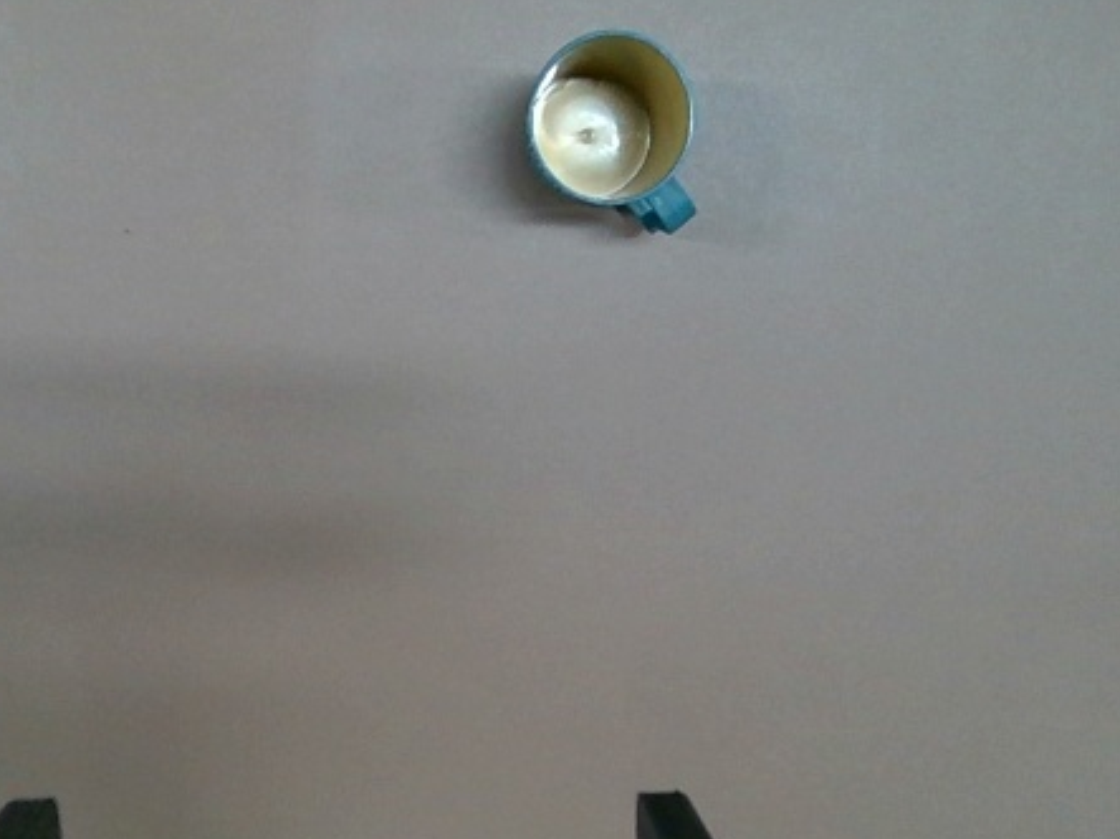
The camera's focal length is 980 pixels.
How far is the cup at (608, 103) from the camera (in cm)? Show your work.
Real size ≈ 10.0 cm
Edge pixels: (607, 31), (611, 205)
Size in the image = √((611 - 607)² + (205 - 31)²) = 174 px
Depth = focal length × real size / size in the image = 980 × 10.0 / 174 = 56.3 cm
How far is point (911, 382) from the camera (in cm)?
59.6
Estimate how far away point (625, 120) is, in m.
0.570
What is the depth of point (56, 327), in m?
0.615
